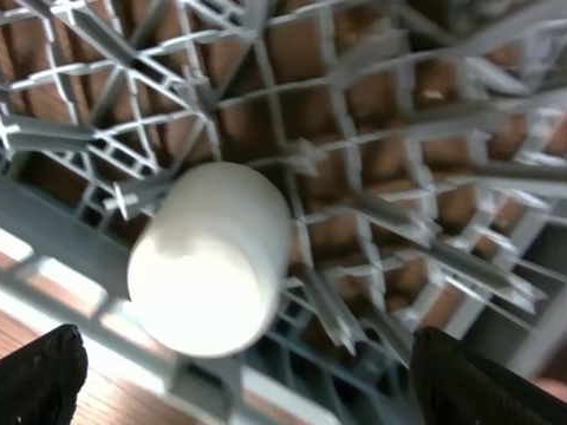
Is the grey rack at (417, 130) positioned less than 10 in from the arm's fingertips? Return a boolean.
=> True
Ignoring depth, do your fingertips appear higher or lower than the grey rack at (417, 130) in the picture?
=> Lower
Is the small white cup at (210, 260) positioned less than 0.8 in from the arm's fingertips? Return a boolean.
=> False
